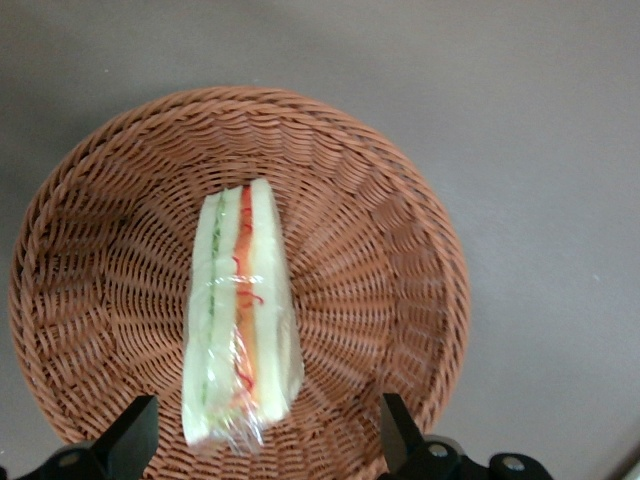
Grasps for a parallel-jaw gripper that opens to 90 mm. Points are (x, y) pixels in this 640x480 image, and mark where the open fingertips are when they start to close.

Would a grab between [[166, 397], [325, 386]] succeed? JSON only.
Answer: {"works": true}

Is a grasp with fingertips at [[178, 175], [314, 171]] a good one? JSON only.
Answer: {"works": false, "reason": "slips"}

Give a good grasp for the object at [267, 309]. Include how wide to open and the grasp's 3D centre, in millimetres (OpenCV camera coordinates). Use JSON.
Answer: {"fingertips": [[169, 378], [313, 353]], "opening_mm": 80, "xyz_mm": [-44, 66, 210]}

